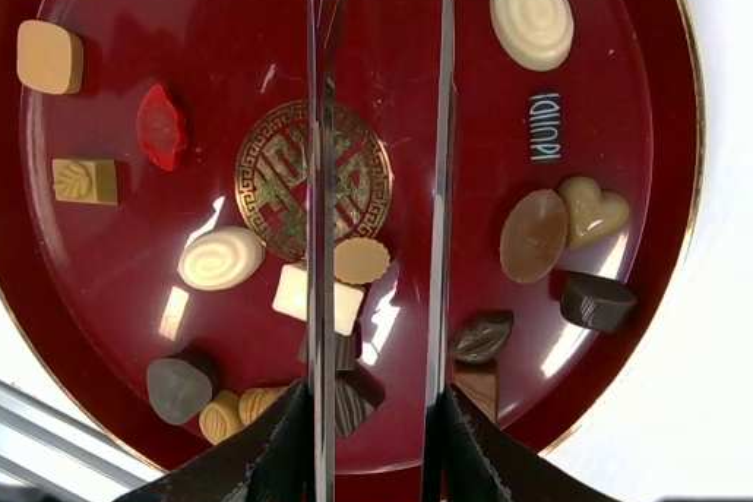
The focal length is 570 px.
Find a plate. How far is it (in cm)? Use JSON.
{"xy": [95, 293], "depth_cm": 27.7}
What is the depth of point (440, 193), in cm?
23.7
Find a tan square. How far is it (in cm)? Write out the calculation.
Position in the image: (50, 51)
Edges: (50, 24), (50, 92)
Size in pixels = 92 − 24 = 68 px
True size ≈ 2.7 cm
Depth = focal length × true size / size in pixels = 570 × 2.7 / 68 = 22.6 cm
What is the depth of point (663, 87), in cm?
21.1
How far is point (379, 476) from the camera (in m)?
0.277
